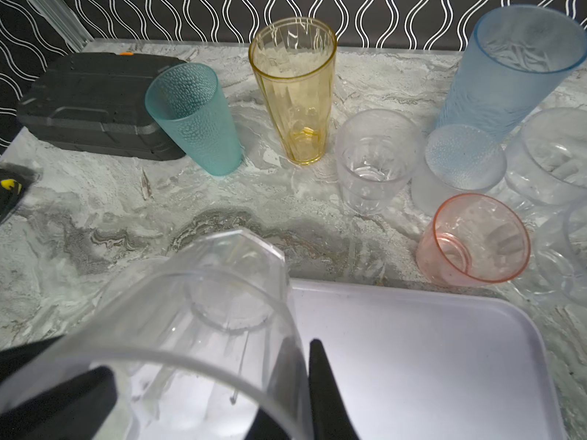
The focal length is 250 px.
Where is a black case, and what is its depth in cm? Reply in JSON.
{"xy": [82, 108], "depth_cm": 33.5}
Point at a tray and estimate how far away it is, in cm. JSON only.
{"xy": [437, 359], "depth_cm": 23.7}
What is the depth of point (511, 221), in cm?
21.6
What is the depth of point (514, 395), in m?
0.22
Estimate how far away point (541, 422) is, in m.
0.21
